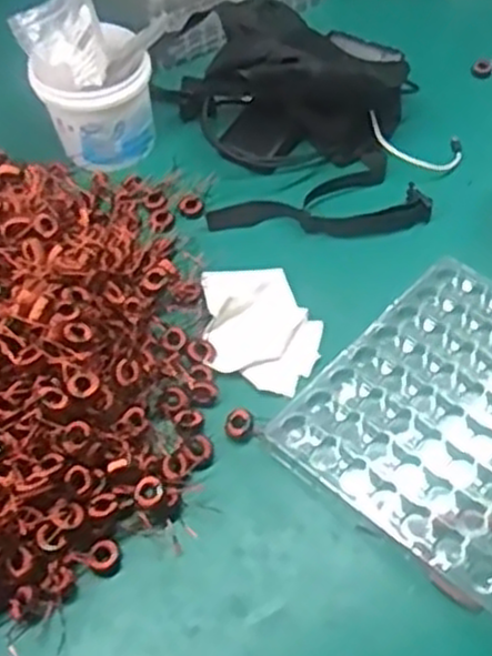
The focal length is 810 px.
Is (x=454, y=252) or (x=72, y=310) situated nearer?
(x=72, y=310)

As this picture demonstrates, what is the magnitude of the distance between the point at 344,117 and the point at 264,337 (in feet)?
1.036

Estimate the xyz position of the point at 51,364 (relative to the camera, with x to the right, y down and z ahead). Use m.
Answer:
(-0.158, 0.030, 0.700)

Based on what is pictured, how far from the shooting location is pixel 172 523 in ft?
2.326

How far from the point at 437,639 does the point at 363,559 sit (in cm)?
8.6

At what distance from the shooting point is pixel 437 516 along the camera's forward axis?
26.44 inches

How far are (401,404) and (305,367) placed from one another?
10.4 cm

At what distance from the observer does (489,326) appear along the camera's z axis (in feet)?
2.589

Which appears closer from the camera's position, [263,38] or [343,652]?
[343,652]

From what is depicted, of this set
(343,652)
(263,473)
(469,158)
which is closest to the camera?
(343,652)

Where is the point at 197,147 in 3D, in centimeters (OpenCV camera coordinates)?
(-5.5, -21.4, 97.6)

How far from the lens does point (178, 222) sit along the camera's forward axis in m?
0.904

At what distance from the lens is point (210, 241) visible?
2.906ft

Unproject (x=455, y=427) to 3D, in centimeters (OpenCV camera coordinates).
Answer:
(19.1, 9.1, 71.9)

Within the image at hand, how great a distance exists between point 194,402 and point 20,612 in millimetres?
224

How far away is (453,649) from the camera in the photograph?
2.042 ft

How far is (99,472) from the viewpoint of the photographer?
70.2 cm

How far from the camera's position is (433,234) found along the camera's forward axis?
874 millimetres

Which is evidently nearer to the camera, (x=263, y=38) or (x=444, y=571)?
(x=444, y=571)

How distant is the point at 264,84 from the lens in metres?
0.932

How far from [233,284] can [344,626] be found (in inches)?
13.78

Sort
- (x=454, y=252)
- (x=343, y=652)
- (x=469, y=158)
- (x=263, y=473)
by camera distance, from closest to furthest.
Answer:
(x=343, y=652)
(x=263, y=473)
(x=454, y=252)
(x=469, y=158)

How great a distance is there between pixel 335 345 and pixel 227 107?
1.201ft
